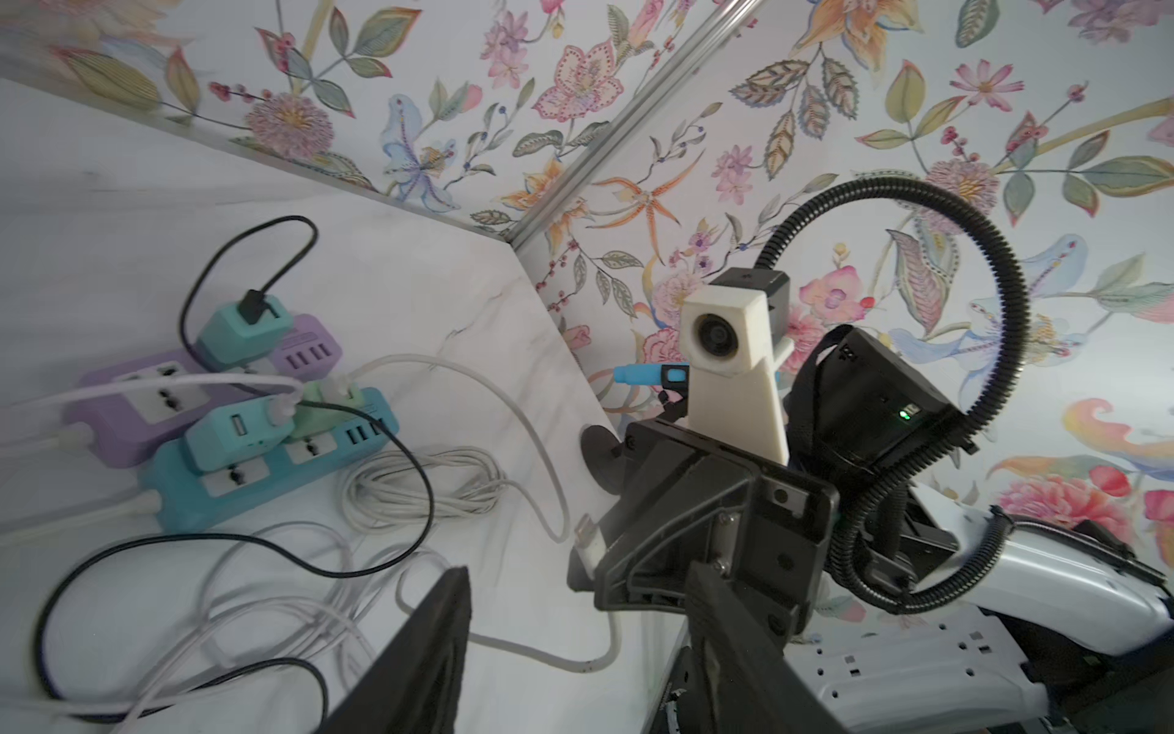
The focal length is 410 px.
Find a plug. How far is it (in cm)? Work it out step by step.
Location: (238, 432)
Edges: (232, 404), (250, 458)
Size in pixels = √((250 − 232)² + (458 − 404)²) = 57 px
Real size ≈ 3.2 cm
Depth = focal length × real size / size in pixels = 410 × 3.2 / 57 = 23.0 cm
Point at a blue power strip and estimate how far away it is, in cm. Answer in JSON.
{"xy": [210, 498], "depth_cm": 24.7}
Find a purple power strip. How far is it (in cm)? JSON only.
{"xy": [136, 421], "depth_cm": 24.0}
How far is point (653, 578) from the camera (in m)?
0.169
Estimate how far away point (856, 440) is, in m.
0.204
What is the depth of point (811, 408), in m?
0.220
